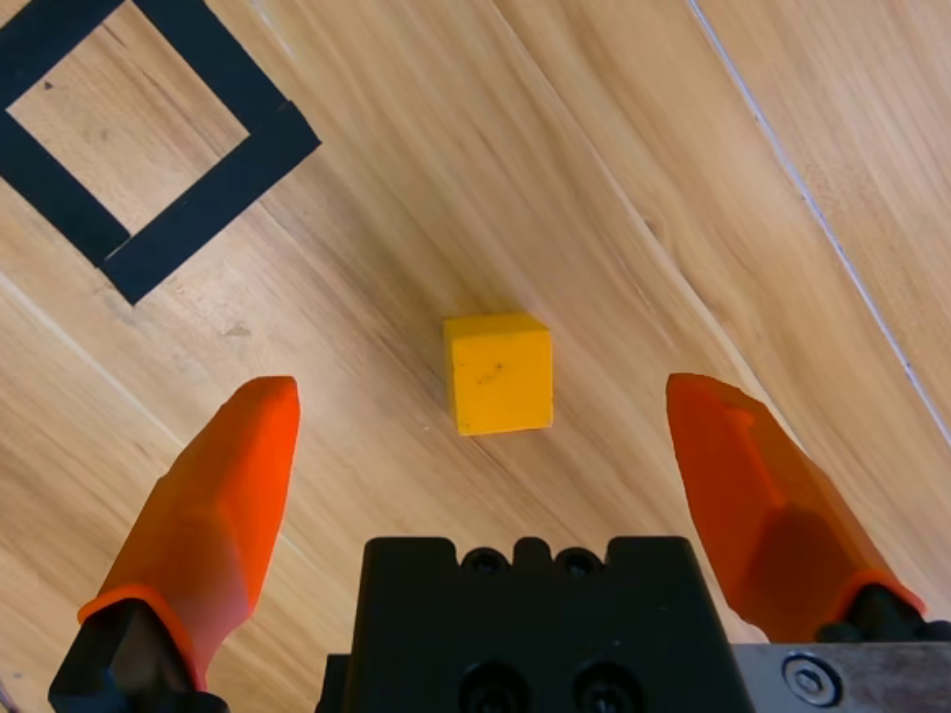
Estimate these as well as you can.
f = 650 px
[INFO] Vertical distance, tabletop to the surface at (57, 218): 0.0cm
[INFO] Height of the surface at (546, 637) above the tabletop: 21.7cm
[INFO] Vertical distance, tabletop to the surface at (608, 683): 22.1cm
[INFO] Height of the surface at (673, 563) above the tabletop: 20.9cm
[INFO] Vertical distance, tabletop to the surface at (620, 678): 22.1cm
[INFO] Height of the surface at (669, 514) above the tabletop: 0.0cm
